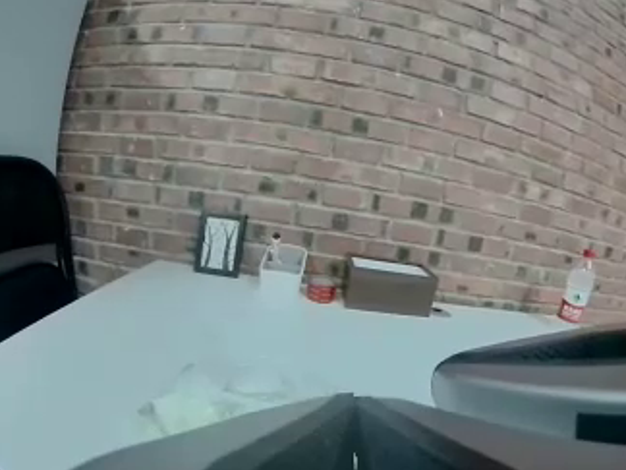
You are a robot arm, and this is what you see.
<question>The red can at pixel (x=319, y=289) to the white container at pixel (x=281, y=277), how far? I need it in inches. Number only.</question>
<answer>3.4</answer>
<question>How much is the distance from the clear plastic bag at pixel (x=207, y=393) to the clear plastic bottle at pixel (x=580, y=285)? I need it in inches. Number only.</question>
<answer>32.0</answer>
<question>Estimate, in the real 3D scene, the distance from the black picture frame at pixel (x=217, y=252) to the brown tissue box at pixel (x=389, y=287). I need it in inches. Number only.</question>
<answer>16.2</answer>
